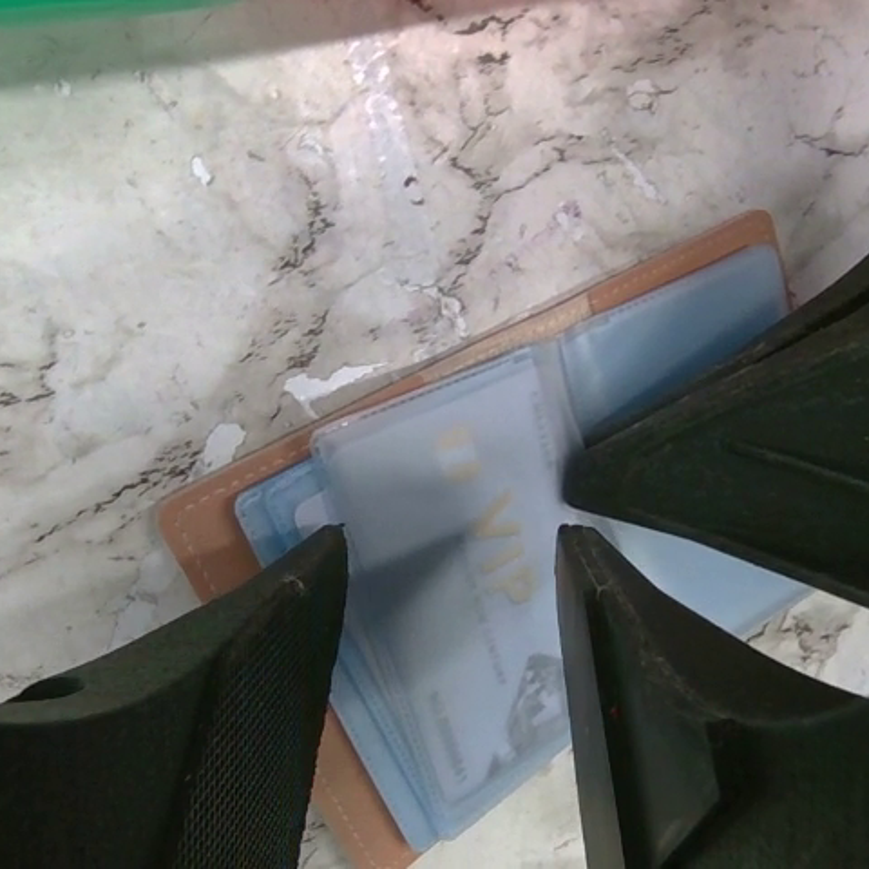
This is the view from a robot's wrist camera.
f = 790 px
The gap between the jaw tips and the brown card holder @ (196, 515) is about forty-nine millimetres.
